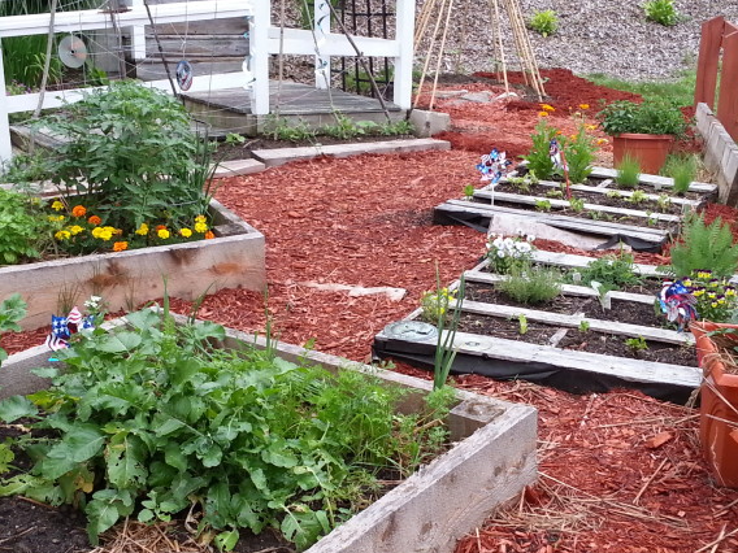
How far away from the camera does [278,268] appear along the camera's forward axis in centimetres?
508

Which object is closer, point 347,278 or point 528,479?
point 528,479

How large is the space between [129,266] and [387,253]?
150cm

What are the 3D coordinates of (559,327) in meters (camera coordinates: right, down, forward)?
(0.73, 0.20, 4.07)

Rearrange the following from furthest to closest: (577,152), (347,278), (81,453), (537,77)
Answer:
(537,77) → (577,152) → (347,278) → (81,453)

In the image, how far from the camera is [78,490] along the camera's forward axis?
2.61 m

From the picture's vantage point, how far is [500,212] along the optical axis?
565 centimetres

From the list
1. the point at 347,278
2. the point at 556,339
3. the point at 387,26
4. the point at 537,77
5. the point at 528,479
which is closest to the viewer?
the point at 528,479

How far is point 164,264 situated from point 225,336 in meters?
1.13

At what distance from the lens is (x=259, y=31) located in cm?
754

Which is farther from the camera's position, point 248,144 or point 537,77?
point 537,77

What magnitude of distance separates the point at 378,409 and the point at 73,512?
82 centimetres

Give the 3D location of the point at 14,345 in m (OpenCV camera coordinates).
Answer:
(-1.36, 0.27, 4.06)

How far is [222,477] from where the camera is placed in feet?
8.39

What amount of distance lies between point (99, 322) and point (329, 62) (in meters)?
5.67

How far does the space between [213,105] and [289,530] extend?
5.98 meters

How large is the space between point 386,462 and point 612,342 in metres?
1.44

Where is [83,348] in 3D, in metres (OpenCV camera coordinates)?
(-0.74, 0.19, 2.74)

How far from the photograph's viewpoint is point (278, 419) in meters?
2.71

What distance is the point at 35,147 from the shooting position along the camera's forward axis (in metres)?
6.22

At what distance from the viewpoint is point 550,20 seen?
511 inches

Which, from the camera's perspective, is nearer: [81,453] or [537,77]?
[81,453]

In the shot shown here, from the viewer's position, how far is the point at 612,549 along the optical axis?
2.77 meters
